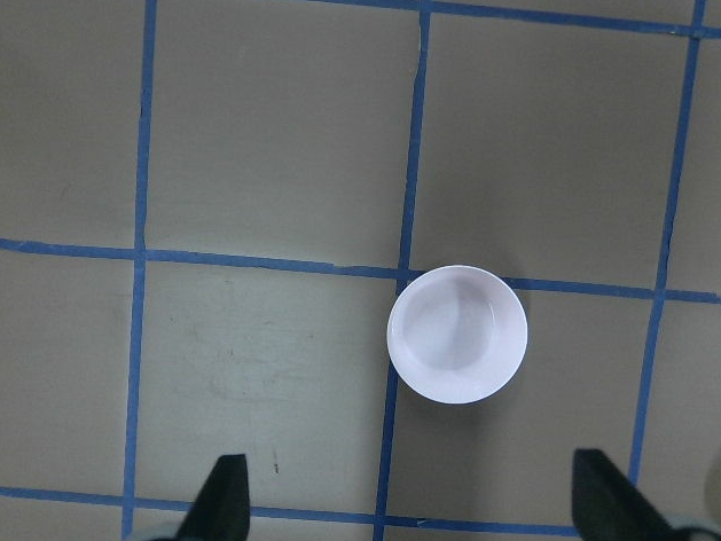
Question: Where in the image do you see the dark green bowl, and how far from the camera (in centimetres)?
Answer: Not visible.

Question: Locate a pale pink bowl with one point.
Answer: [459, 335]

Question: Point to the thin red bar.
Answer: Thin red bar not found.

